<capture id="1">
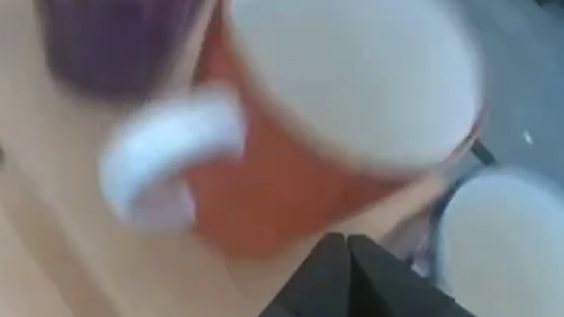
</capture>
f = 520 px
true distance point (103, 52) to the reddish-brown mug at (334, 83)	10.8 cm
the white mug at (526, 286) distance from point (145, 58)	17.5 cm
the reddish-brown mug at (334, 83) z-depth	16.0 cm
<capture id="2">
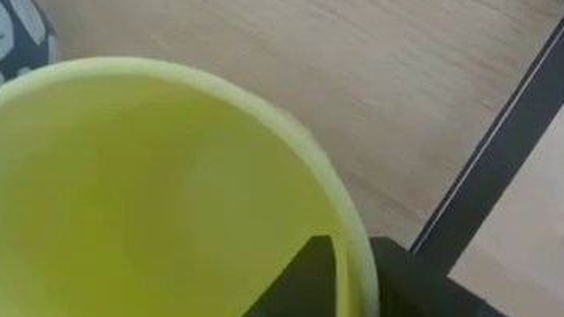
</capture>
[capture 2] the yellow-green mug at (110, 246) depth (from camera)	13.4 cm
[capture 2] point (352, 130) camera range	16.9 cm
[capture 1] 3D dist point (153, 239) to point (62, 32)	9.5 cm
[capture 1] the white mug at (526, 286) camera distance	16.8 cm
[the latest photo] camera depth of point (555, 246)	31.2 cm
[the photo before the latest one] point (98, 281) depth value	21.6 cm
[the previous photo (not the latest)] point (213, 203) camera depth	19.6 cm
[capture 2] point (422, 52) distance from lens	16.5 cm
